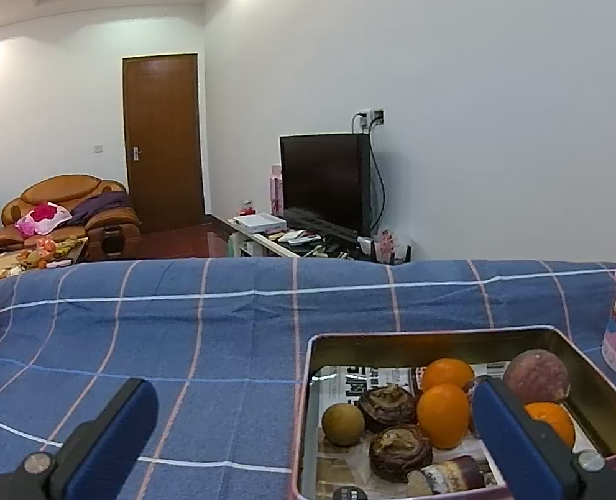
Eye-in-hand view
Operator: What's the depth of pixel x=171, y=70 in this frame?
A: 218.7 centimetres B: 386.9 centimetres
Robot: B: 386.9 centimetres
Operator: Which is nearer to the camera, would you say: the dark television near x=324, y=184 or the brown door near x=163, y=140?
A: the brown door B: the dark television
Robot: B: the dark television
Operator: The blue checked cloth near x=212, y=339 is how far from the camera?
A: 32.8 centimetres B: 62.5 centimetres
Robot: A: 32.8 centimetres
Operator: How far back from the lens is the orange-brown sofa near x=67, y=189?
A: 1559.2 centimetres B: 324.0 centimetres C: 3420.4 centimetres D: 710.7 centimetres
Robot: B: 324.0 centimetres
Operator: Estimate how far from the lens the round purple-brown fruit near x=537, y=376 is.
A: 20.8 centimetres B: 79.8 centimetres C: 10.6 centimetres D: 40.7 centimetres
Robot: A: 20.8 centimetres
Operator: Which has more distance from the camera: the small greenish-brown fruit near x=343, y=424 or pixel x=554, y=66?
A: the small greenish-brown fruit near x=343, y=424 B: pixel x=554, y=66
Robot: B: pixel x=554, y=66
Operator: What's the z-distance of pixel x=501, y=179 from the camera?
A: 39.0 centimetres B: 66.4 centimetres C: 113.3 centimetres
Robot: C: 113.3 centimetres
